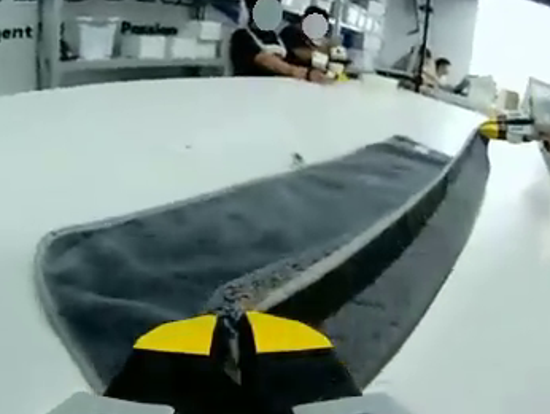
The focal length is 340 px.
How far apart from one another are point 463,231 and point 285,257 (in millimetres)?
236

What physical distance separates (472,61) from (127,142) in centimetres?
634.1

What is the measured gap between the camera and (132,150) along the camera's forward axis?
0.450 meters

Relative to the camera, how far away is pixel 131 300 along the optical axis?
199 mm

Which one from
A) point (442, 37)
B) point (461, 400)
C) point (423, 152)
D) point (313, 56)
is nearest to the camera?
point (461, 400)

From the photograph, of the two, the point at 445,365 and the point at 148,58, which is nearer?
the point at 445,365

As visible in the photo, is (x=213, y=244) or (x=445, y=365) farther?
(x=213, y=244)

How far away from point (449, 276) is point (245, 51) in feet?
5.694

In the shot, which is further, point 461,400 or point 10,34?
point 10,34

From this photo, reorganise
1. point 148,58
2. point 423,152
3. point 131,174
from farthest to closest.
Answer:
point 148,58, point 423,152, point 131,174

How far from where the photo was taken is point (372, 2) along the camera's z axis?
4563 mm

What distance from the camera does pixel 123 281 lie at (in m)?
0.212

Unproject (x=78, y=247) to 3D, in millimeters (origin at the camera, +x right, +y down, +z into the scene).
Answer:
(-147, 35, 225)

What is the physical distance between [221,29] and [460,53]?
4.805 metres

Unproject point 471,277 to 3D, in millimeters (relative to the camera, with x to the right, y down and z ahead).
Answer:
(198, 75, 292)

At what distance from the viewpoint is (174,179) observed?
38.8 cm

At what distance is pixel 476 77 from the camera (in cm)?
300.9

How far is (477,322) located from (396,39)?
20.594 ft

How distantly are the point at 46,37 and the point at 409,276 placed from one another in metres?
2.636

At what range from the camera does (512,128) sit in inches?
20.88

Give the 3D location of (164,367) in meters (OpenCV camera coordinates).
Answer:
(-0.028, 0.044, 0.081)

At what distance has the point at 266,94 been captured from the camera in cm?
100.5

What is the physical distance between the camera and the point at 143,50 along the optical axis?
2044 mm
